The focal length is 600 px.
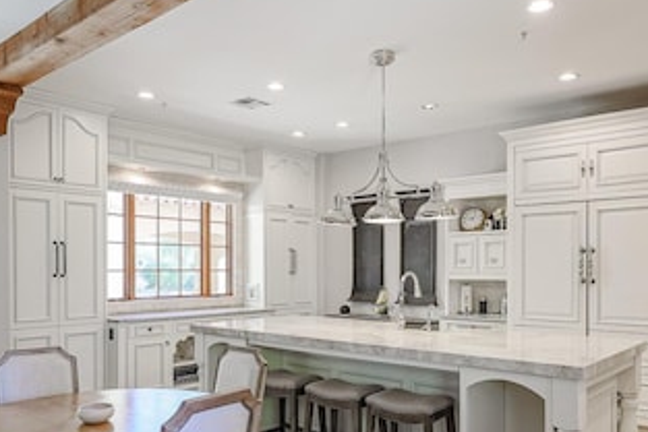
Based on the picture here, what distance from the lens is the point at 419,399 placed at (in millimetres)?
3175

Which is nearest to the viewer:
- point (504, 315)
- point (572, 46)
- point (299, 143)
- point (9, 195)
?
point (572, 46)

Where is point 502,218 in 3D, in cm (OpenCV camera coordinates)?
(177, 4, 589)

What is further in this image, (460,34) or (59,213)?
(59,213)

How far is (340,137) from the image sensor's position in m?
6.69

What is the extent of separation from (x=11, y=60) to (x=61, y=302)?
81.3 inches

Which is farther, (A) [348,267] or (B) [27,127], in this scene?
(A) [348,267]

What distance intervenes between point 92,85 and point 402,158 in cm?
333

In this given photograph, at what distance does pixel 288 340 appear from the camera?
368 centimetres

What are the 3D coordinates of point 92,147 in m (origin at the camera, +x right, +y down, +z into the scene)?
(-2.01, -0.57, 5.43)

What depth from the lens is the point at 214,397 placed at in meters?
1.79

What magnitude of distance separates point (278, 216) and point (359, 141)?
4.11ft

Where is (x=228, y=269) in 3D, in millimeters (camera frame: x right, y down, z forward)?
(-1101, 656, 7070)

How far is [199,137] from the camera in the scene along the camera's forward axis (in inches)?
258

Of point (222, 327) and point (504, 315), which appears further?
point (504, 315)

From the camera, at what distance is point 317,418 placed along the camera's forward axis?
4.25 m

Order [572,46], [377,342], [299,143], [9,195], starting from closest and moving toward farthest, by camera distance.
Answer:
[377,342] → [572,46] → [9,195] → [299,143]

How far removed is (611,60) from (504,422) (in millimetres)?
2628

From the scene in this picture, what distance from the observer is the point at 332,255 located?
7326 millimetres

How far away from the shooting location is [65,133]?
17.2 ft

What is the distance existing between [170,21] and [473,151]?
3.61 meters

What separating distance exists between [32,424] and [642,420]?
166 inches

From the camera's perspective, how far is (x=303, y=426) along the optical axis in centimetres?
395
